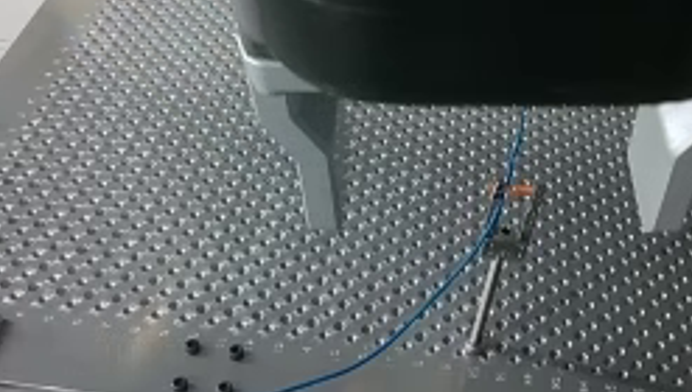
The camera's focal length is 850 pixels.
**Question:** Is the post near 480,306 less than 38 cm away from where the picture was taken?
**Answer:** Nope.

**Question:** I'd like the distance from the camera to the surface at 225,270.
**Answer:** It's about 66.1 cm away.

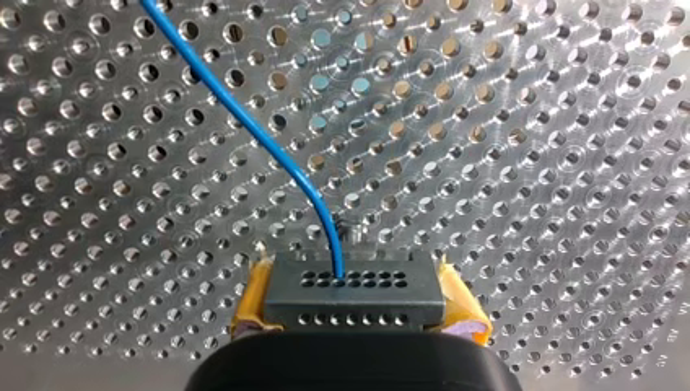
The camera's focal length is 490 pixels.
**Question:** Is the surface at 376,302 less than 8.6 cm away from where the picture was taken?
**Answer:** Nope.

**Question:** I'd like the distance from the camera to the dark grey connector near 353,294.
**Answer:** It's about 11.4 cm away.

